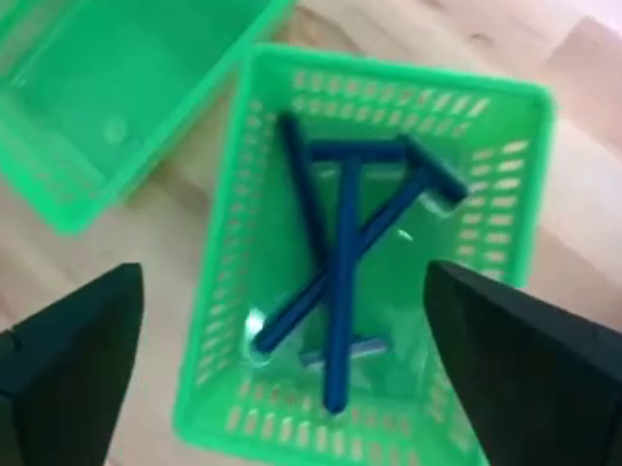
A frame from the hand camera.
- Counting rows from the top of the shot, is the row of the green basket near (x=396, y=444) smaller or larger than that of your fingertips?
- Larger
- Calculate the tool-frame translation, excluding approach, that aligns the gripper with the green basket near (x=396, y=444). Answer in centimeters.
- Right: 4.8 centimeters and down: 10.4 centimeters
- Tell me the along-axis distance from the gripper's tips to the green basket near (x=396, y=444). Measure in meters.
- 0.059 meters
